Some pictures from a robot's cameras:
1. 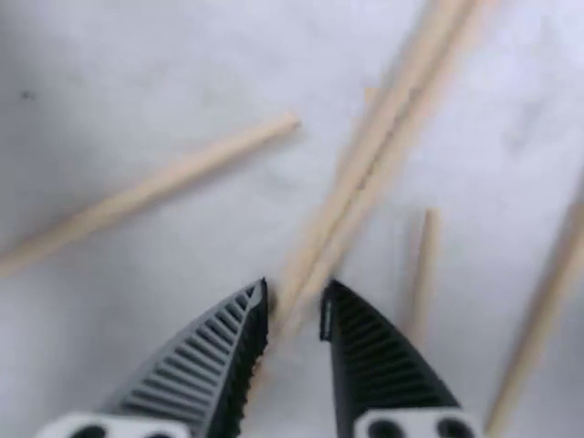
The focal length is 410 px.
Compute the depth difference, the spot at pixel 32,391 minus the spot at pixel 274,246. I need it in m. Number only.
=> 0.026
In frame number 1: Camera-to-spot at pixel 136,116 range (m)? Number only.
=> 0.103
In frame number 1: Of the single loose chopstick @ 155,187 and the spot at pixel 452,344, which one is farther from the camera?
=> spot at pixel 452,344
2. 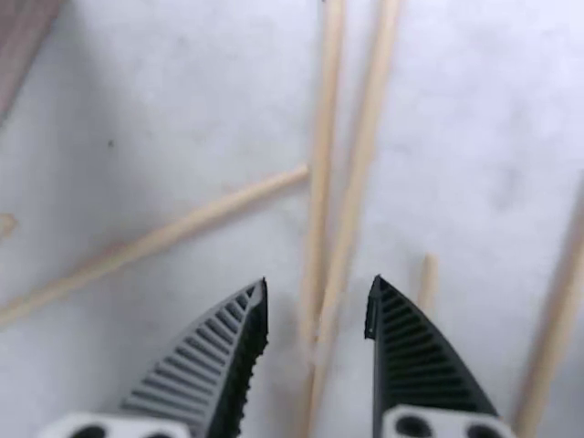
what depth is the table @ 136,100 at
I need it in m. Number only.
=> 0.129
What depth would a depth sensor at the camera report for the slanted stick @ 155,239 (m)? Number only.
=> 0.139
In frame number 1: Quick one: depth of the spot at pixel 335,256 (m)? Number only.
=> 0.119
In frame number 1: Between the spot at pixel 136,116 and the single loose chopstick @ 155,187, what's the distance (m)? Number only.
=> 0.019
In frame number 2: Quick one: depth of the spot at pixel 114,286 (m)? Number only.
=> 0.145
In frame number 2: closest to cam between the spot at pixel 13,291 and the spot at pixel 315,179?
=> spot at pixel 315,179
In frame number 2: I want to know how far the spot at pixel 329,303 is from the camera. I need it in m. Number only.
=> 0.137
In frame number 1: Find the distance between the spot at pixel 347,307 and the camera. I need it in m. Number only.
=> 0.111
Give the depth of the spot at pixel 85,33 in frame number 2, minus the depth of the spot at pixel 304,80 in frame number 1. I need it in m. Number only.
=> 0.028
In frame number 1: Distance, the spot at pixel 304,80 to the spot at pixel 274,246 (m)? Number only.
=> 0.046
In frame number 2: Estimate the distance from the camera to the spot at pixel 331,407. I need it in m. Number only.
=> 0.145
